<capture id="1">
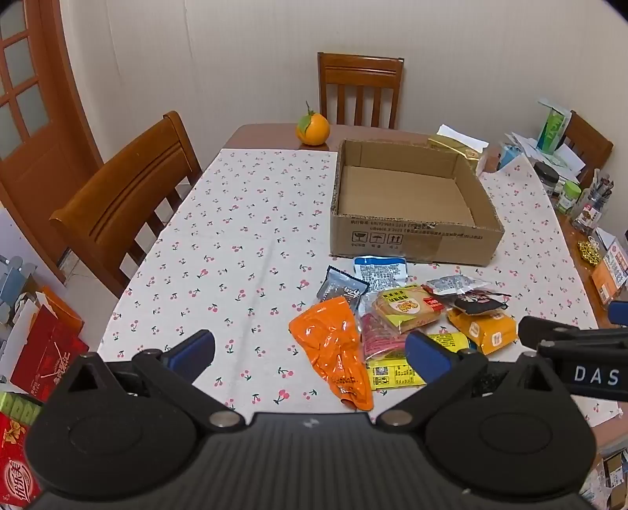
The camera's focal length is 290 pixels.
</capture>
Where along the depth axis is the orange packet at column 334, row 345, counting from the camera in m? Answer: Approximately 0.300 m.
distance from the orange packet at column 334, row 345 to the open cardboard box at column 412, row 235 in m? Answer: Approximately 0.180 m.
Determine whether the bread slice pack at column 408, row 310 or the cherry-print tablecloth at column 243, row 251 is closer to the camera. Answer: The bread slice pack.
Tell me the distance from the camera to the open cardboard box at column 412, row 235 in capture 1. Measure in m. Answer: Approximately 0.370 m.
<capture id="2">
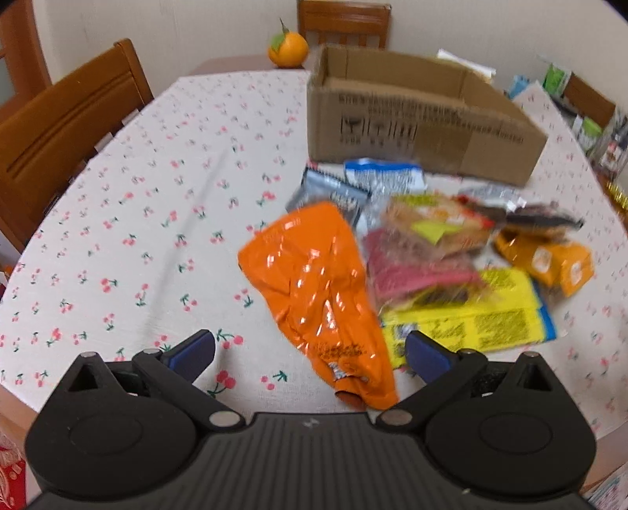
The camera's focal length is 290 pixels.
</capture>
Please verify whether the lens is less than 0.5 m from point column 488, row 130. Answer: Yes.
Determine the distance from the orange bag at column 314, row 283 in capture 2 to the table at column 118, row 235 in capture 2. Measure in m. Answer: Approximately 0.182 m.
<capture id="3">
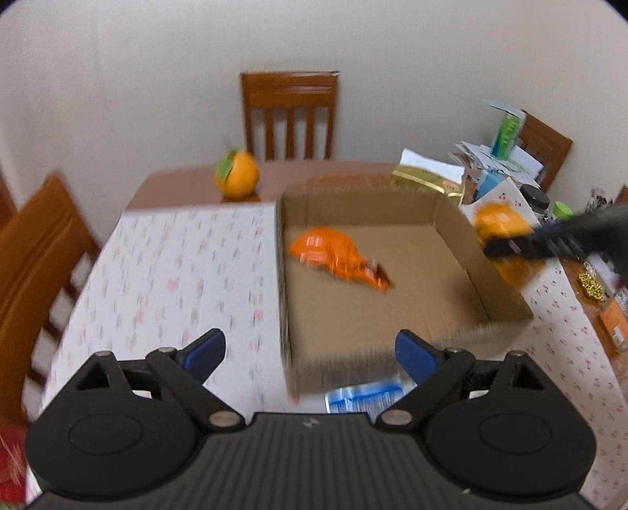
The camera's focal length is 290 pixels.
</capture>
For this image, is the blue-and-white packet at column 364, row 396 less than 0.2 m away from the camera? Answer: No.
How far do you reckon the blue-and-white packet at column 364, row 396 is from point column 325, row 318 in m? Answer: Approximately 0.093 m.
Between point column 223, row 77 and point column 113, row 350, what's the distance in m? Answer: Approximately 1.098 m.
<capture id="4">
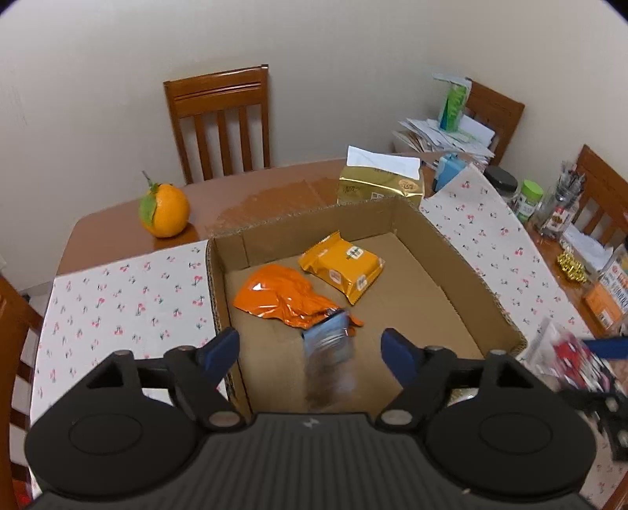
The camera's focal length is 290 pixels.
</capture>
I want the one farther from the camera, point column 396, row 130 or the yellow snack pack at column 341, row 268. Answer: Point column 396, row 130.
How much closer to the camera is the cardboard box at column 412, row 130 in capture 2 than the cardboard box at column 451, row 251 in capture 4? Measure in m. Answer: 0.066 m.
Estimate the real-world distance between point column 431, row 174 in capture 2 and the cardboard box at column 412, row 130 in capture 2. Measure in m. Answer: Approximately 0.057 m.
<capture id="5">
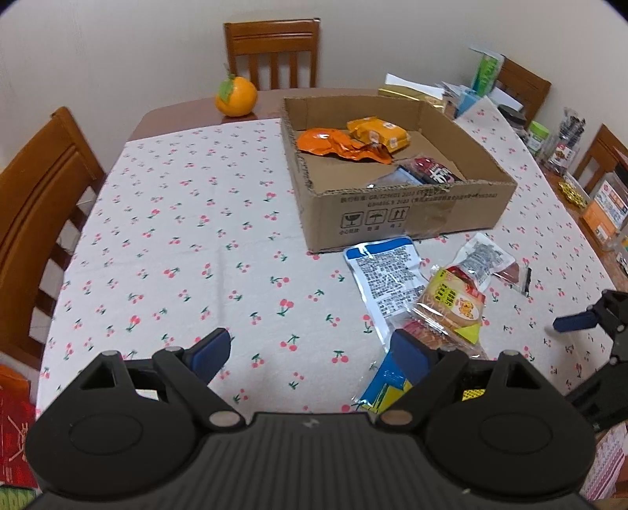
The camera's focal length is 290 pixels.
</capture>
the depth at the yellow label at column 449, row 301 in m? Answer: Approximately 0.214 m.
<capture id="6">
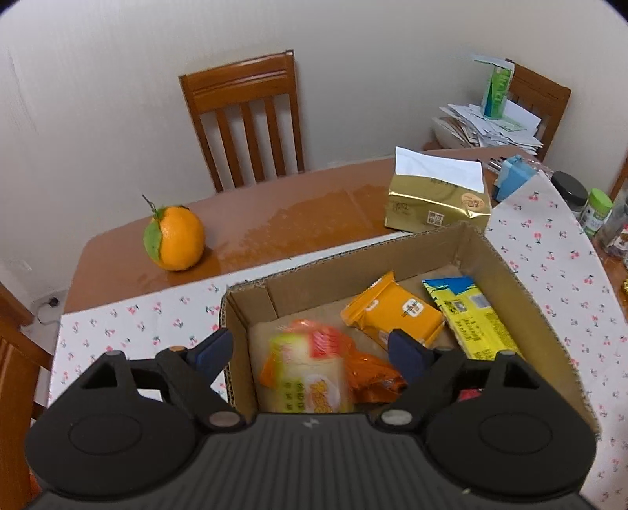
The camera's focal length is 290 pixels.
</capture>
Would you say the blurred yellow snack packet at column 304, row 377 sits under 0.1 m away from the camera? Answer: No.
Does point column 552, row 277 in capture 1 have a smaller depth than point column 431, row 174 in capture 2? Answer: No.
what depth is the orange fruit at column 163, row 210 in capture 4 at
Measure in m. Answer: Approximately 0.371 m.
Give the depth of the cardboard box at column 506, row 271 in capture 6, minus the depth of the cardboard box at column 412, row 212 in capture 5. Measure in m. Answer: -0.048 m.
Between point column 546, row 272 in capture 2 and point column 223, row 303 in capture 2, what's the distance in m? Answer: Approximately 0.229 m.
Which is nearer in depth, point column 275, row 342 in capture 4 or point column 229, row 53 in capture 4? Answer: Point column 275, row 342 in capture 4.
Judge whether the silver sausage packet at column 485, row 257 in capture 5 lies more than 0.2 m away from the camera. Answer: Yes.
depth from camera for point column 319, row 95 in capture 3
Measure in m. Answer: Approximately 1.010 m.
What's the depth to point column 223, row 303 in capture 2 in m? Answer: Approximately 0.181 m.
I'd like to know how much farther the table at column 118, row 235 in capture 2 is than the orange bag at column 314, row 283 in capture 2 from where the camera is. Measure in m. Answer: Approximately 0.054 m.
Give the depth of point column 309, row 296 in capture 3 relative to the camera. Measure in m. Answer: Approximately 0.324 m.
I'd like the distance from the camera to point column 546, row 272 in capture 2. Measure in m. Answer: Approximately 0.160 m.
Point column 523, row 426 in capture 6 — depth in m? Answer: Approximately 0.046 m.
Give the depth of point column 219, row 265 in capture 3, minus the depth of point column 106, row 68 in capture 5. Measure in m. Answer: -0.448 m.
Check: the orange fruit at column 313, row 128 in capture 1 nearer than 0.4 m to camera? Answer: No.
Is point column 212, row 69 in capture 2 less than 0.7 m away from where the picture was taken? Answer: Yes.
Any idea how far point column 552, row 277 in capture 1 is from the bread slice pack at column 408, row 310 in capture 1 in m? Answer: Approximately 0.323 m.
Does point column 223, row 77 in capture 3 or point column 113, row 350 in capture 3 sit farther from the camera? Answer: Point column 223, row 77 in capture 3.
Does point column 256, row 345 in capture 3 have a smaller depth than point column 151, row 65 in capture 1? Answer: Yes.
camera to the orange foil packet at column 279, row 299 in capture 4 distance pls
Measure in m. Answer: Approximately 0.298 m.
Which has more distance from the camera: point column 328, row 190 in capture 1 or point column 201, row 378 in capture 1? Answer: Point column 328, row 190 in capture 1.
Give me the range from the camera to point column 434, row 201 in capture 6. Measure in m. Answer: Approximately 0.312 m.
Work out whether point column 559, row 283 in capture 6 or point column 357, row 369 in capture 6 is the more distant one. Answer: Point column 559, row 283 in capture 6.
